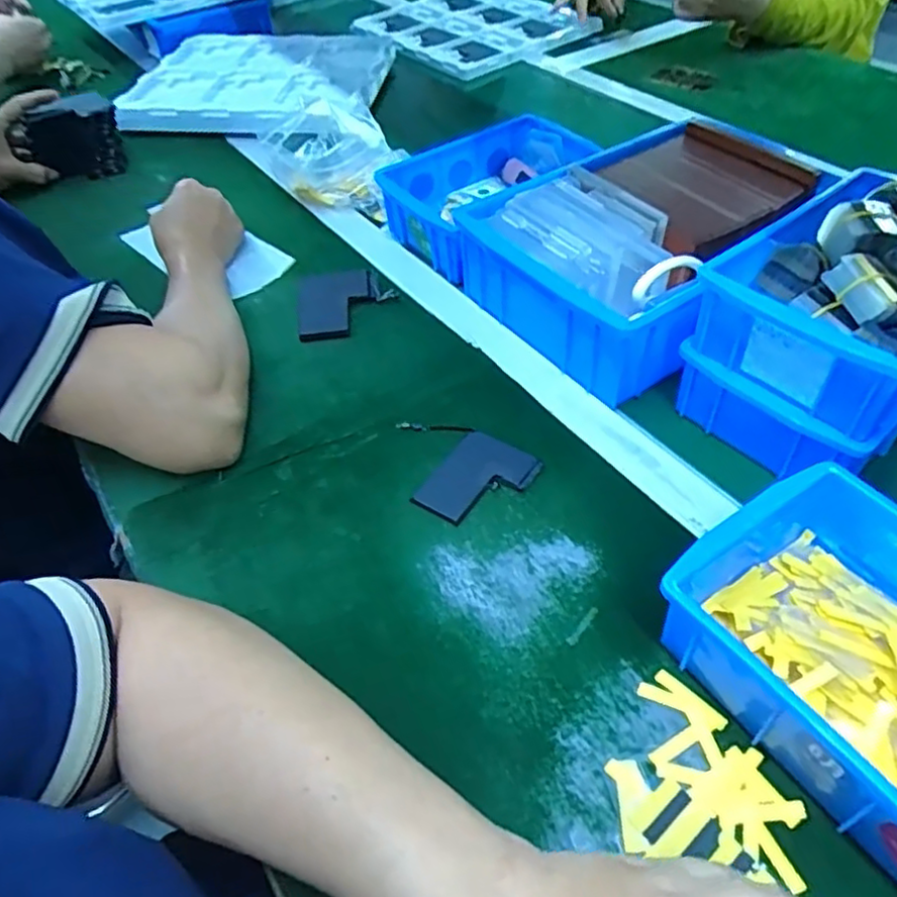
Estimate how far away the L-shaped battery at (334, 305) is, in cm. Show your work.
Edges: (296, 299), (376, 299)
Real size ≈ 7.0 cm
Size in the image = 376 − 296 = 80 px
Focal length ≈ 670 px
Depth = focal length × real size / size in the image = 670 × 7.0 / 80 = 58.6 cm
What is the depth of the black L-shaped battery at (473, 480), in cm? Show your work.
Edges: (510, 444), (443, 519)
Real size ≈ 6.7 cm
Size in the image = √((510 − 443)² + (519 − 444)²) = 101 px
Depth = focal length × real size / size in the image = 670 × 6.7 / 101 = 44.4 cm
